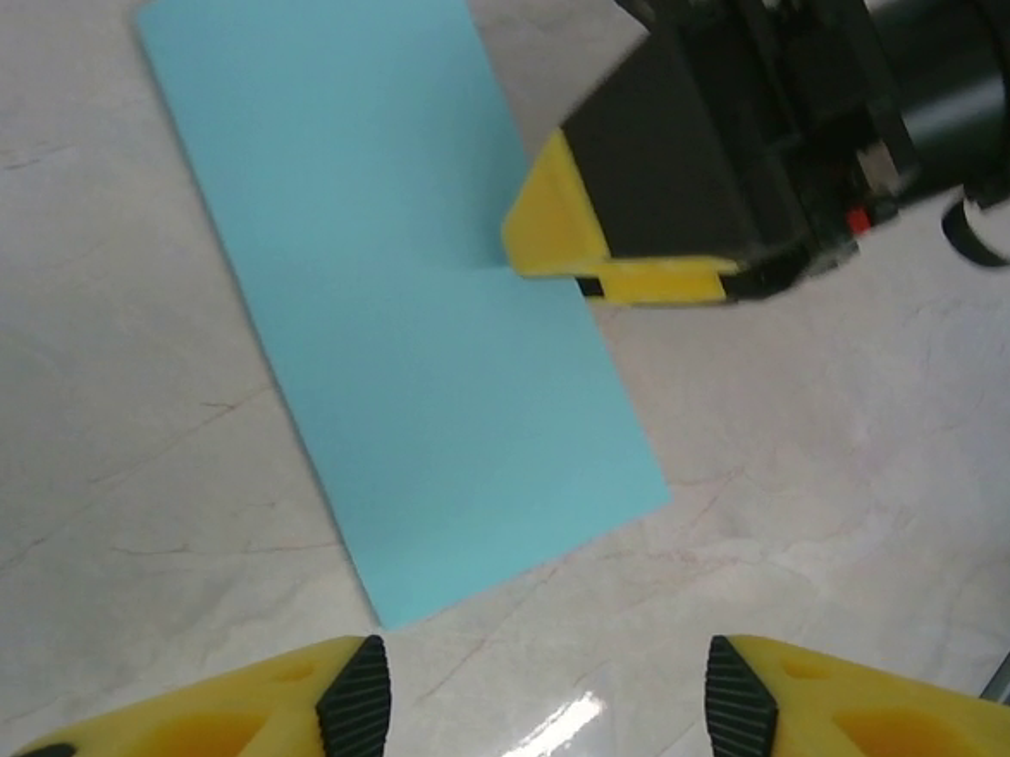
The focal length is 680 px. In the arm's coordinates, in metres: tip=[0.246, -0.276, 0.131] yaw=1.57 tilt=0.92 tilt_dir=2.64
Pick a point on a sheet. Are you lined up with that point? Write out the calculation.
Sheet: pixel (398, 327)
Going straight down, the gripper lands at: (324, 654)
Error right in the image ≈ 0.011 m
Error up in the image ≈ 0.097 m
Image right, in the arm's axes = (cos(yaw), sin(yaw)) = (cos(1.57), sin(1.57)) = (0.001, 1.000)
Image up, in the arm's axes = (-sin(yaw), cos(yaw)) = (-1.000, 0.001)
Move = error right × image right + error up × image up = 0.011 × (0.001, 1.000) + 0.097 × (-1.000, 0.001) = (-0.097, 0.011) m
New position = tip + move = (0.246, -0.276) + (-0.097, 0.011) = (0.149, -0.265) m
Distance to move = √((-0.097)² + 0.011²) = 0.098 m
Lined up (within 0.02 m)? 0.098 ≥ 0.02, so no
